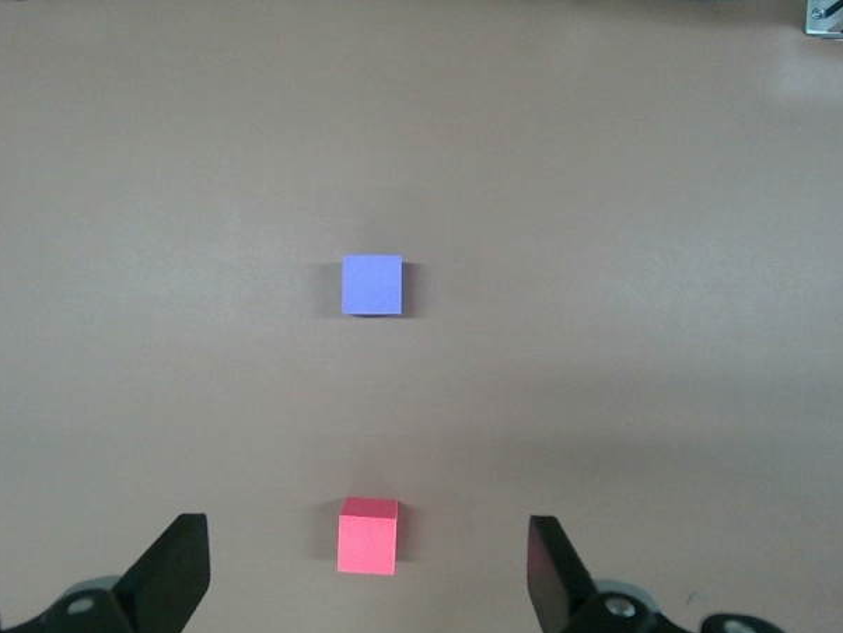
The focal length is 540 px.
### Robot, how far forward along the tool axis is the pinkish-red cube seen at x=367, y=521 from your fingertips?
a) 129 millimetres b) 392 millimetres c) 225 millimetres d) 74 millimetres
b) 392 millimetres

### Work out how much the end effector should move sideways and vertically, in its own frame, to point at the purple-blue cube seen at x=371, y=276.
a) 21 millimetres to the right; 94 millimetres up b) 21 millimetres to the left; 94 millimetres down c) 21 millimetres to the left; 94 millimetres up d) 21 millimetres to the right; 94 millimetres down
c) 21 millimetres to the left; 94 millimetres up

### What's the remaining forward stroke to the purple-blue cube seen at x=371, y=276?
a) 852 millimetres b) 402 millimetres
b) 402 millimetres

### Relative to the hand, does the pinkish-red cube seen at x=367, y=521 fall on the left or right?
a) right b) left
b) left

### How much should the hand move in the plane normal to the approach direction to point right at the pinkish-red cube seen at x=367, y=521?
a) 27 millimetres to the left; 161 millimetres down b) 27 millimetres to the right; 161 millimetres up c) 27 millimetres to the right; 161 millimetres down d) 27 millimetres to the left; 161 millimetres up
a) 27 millimetres to the left; 161 millimetres down

